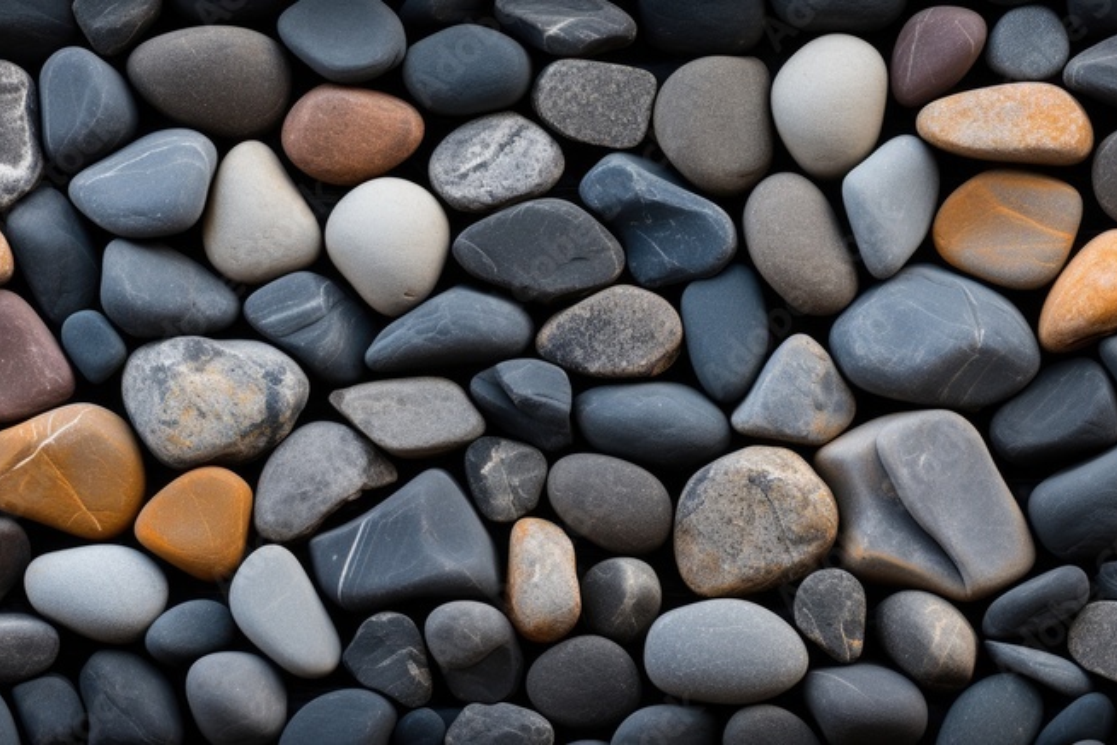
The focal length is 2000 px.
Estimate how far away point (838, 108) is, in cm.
53.9
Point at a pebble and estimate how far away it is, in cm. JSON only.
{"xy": [925, 502], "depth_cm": 53.5}
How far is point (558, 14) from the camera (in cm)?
54.5
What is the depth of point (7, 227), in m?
0.548
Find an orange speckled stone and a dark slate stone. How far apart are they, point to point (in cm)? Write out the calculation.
Orange speckled stone: at (63, 471), depth ≈ 54.0 cm
Dark slate stone: at (408, 549), depth ≈ 53.8 cm
Offset in the image plane ≈ 9.6 cm
Depth offset = 54.0 - 53.8 = 0.2 cm
Distance = √(offset in the image plane² + depth offset²) = √(9.6² + 0.2²) = 9.6 cm
